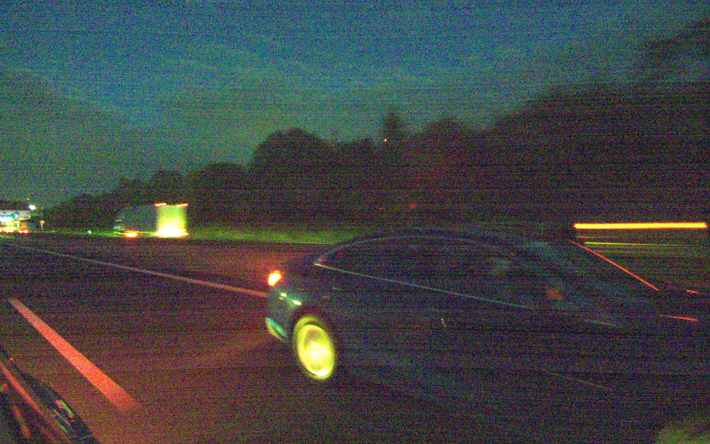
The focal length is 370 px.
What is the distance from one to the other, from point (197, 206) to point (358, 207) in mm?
33354

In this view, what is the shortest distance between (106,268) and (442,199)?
25.6 m

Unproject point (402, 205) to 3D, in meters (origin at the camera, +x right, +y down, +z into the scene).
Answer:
(4.88, -1.35, 33.89)

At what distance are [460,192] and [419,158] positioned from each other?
324 inches

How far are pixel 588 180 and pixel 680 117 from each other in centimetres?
560

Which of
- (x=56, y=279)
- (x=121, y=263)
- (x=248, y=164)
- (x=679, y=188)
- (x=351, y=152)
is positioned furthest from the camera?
(x=248, y=164)

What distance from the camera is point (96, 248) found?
816 inches

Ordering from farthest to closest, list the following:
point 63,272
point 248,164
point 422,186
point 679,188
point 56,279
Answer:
point 248,164 → point 422,186 → point 679,188 → point 63,272 → point 56,279

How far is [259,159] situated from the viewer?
6275 centimetres

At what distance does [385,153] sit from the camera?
39455 mm

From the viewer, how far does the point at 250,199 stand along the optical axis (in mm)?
49191

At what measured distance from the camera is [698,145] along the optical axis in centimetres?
2189

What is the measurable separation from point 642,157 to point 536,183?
631 cm

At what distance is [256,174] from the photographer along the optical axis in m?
60.8

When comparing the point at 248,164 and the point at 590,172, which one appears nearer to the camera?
the point at 590,172

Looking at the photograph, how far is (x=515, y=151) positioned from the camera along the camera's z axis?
99.3ft

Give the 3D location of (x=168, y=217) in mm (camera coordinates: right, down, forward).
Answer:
(-20164, -309, 41092)

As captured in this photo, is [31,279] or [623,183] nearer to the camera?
[31,279]

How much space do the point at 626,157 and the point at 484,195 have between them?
9635 millimetres

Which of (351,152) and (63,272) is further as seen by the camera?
(351,152)

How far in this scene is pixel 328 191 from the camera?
42.8 metres

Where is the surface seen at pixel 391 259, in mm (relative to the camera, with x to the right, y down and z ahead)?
(555, 497, 4837)

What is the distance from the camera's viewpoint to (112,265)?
1483cm
